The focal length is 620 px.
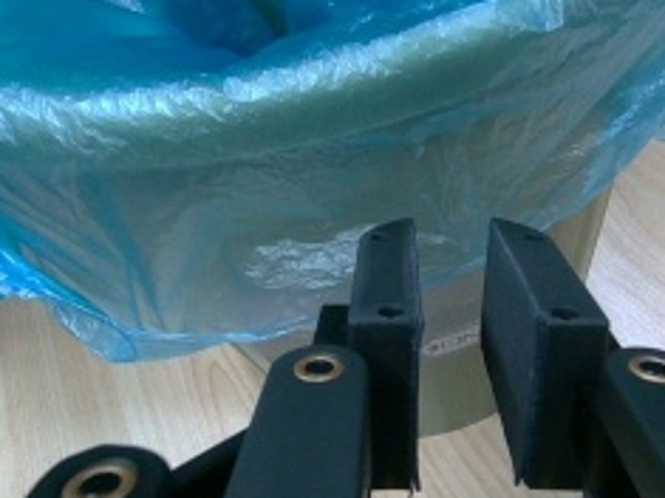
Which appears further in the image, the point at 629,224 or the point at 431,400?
the point at 629,224

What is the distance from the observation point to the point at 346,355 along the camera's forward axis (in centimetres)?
7.4

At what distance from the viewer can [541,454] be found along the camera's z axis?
0.08m

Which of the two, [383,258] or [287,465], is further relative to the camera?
[383,258]

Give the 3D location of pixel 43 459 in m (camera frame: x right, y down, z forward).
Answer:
(-0.132, 0.097, 0.297)

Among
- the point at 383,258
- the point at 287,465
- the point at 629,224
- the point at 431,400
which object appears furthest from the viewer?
the point at 629,224

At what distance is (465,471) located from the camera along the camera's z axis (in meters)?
0.24

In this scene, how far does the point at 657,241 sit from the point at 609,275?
0.101 feet

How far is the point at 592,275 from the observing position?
279 mm

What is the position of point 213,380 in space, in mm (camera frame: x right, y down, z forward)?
(-55, 63, 300)

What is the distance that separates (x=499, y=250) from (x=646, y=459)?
0.04 meters

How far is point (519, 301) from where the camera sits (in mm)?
83

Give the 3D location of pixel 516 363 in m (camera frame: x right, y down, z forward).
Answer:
(0.026, 0.016, 0.083)

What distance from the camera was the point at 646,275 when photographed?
27.1cm

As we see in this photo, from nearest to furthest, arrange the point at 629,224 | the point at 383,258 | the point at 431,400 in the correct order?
the point at 383,258 < the point at 431,400 < the point at 629,224

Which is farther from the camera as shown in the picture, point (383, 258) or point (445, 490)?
point (445, 490)

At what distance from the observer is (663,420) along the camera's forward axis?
0.194ft

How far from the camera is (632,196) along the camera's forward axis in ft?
0.98

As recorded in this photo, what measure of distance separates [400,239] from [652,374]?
0.04 m

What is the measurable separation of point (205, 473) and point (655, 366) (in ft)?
0.17

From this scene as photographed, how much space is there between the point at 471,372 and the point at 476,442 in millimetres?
46

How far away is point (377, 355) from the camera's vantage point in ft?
0.25

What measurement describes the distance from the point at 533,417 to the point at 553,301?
1.5cm
